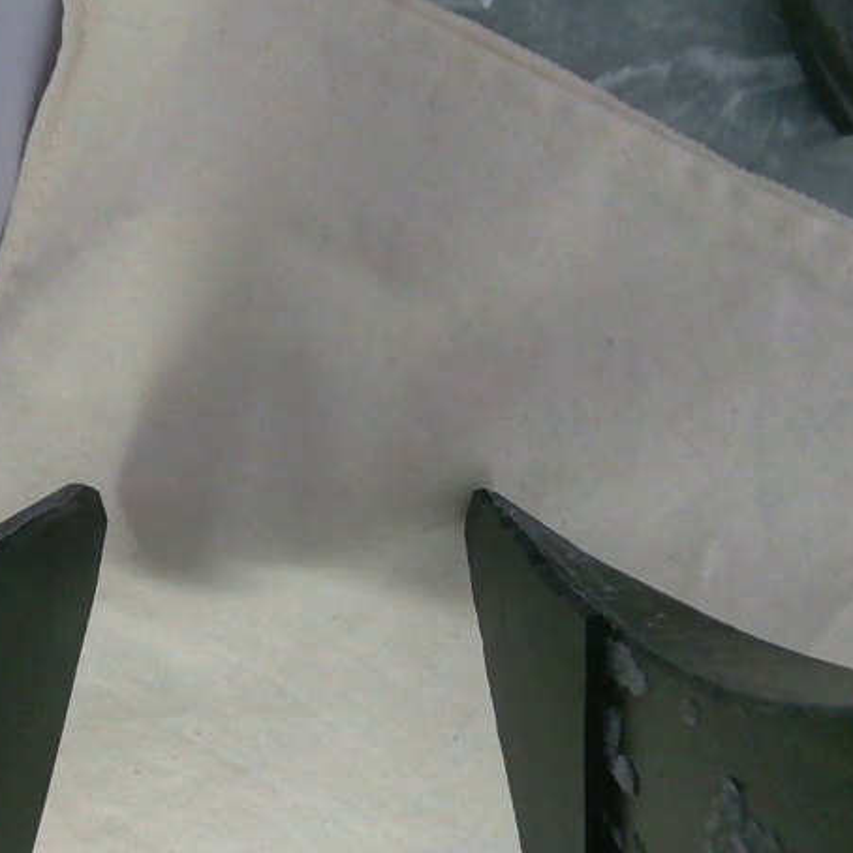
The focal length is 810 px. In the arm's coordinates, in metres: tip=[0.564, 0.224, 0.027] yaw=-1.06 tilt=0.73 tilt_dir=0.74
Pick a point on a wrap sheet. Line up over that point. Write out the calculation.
Wrap sheet: at (386, 284)
Spot straight below the gripper: (296, 485)
Gap right in the image ≈ 0.018 m
Gap up in the image ≈ 0.039 m
Image right, in the arm's axes = (cos(yaw), sin(yaw)) = (cos(-1.06), sin(-1.06)) = (0.489, -0.872)
Image up, in the arm's axes = (-sin(yaw), cos(yaw)) = (0.872, 0.489)
Move = gap right · image right + gap up · image up = 0.018 · (0.489, -0.872) + 0.039 · (0.872, 0.489) = (0.043, 0.003) m
New position = tip + move = (0.564, 0.224) + (0.043, 0.003) = (0.607, 0.227) m
Length of the move = √(0.043² + 0.003²) = 0.043 m
Already lined up (within 0.02 m)? 0.043 ≥ 0.02, so no
